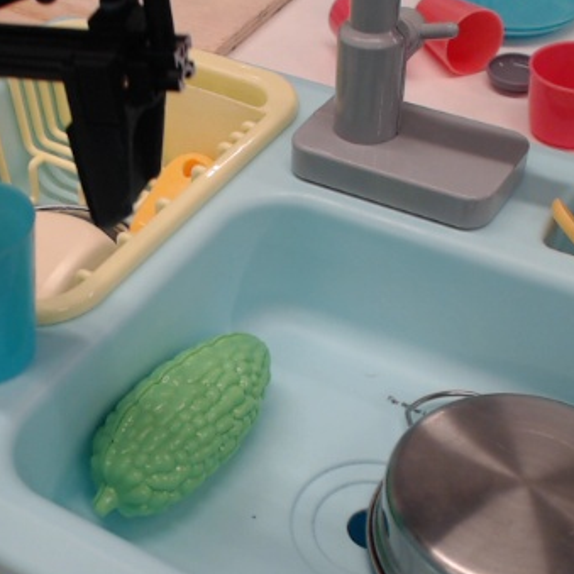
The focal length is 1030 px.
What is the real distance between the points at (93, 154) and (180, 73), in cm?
3.0
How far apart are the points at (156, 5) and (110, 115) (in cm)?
2.7
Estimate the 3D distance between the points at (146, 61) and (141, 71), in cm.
0.3
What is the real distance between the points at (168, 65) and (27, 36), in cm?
4.0
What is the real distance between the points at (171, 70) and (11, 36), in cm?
4.5
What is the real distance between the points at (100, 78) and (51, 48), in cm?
2.0
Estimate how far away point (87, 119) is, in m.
0.246
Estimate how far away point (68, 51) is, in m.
0.246
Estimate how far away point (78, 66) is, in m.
0.236
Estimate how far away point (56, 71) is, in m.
0.252
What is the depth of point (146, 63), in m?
0.240
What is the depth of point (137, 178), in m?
0.276
